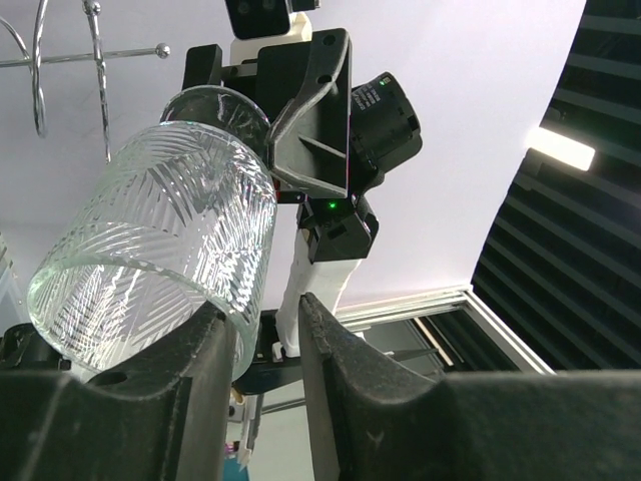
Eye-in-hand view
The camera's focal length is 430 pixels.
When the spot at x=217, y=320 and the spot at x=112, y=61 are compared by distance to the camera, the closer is the spot at x=217, y=320.
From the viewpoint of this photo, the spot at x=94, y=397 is 3.8 cm away.
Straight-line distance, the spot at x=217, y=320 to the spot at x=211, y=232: 3.2 cm.
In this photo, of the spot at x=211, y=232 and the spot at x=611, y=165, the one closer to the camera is the spot at x=211, y=232.
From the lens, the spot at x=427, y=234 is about 91.4 cm away.
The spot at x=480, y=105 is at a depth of 76.1 cm.
